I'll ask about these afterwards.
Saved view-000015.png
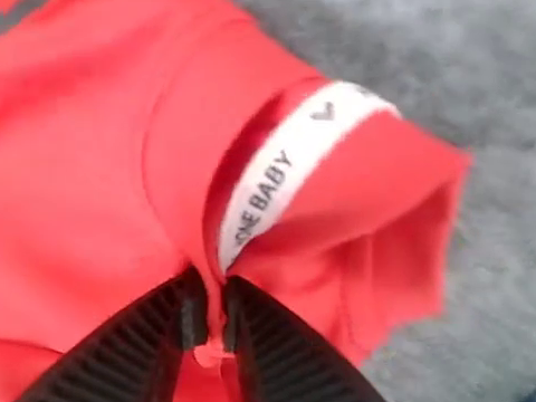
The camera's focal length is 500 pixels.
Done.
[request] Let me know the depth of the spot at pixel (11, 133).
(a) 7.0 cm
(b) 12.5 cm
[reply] (b) 12.5 cm
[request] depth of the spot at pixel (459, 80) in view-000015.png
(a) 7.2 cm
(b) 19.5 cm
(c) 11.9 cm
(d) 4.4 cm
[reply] (c) 11.9 cm
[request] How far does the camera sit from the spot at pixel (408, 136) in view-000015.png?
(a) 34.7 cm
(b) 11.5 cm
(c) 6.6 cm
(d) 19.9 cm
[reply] (b) 11.5 cm
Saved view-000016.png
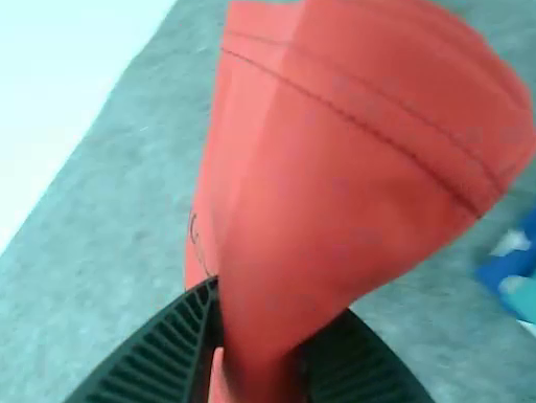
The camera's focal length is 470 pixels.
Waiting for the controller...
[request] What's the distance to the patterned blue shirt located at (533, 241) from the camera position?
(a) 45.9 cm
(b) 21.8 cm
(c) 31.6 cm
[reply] (b) 21.8 cm
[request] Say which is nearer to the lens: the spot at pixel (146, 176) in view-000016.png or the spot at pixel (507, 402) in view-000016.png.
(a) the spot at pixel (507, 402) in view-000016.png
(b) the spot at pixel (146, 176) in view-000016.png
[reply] (a) the spot at pixel (507, 402) in view-000016.png
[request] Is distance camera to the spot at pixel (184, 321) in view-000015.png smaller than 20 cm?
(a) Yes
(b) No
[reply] (a) Yes
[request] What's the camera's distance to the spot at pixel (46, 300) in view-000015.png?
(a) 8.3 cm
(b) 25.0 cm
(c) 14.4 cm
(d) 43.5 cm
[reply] (c) 14.4 cm
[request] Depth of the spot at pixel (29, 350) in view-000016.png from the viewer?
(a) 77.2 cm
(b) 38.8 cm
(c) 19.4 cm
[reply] (b) 38.8 cm
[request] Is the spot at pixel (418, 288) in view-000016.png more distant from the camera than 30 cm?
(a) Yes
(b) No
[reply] (b) No
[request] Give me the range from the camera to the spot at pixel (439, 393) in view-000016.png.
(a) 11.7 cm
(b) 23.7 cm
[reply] (b) 23.7 cm
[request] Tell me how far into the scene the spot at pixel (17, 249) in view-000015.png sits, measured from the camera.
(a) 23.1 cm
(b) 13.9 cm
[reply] (b) 13.9 cm
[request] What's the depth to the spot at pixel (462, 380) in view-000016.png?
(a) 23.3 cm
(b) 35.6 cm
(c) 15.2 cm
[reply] (a) 23.3 cm
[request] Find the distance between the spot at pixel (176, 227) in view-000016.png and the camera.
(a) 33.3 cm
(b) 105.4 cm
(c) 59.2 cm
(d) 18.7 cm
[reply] (a) 33.3 cm
